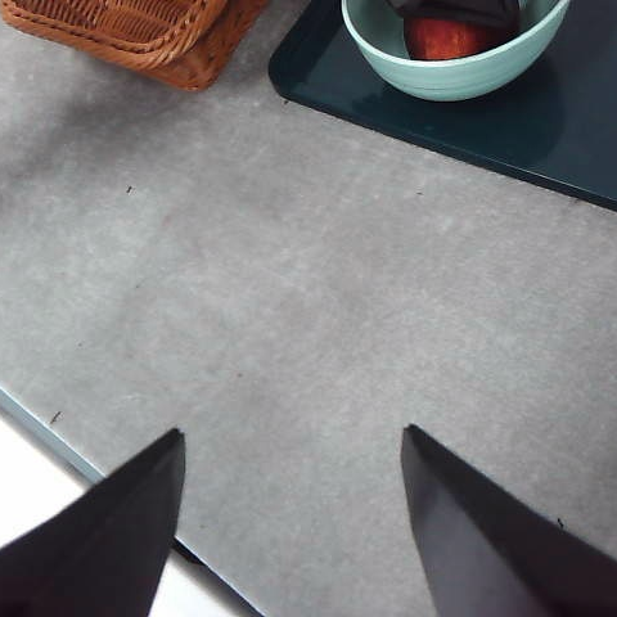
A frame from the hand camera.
to avoid bumping into the bowl at pixel (373, 25), should the gripper go left or right?
left
Assuming the gripper stays put, which way should the dark teal tray at pixel (593, 125) be moved to align with it? Answer left or right.
left
Answer up or down. In the frame, which way is the bowl at pixel (373, 25) from the dark teal tray at pixel (593, 125)?
up
